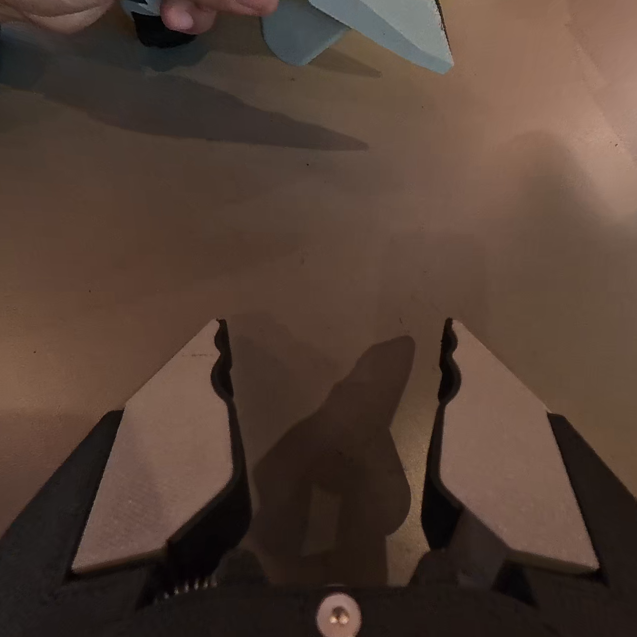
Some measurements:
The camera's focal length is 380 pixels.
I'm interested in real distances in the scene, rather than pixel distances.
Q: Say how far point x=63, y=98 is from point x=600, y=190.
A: ~282 millimetres
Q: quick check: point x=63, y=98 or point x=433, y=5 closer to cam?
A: Point x=433, y=5 is closest.
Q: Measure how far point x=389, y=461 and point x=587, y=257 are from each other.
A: 151 millimetres or so.
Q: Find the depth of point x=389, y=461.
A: Close to 146 millimetres.
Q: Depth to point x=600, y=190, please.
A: It's about 216 millimetres away.
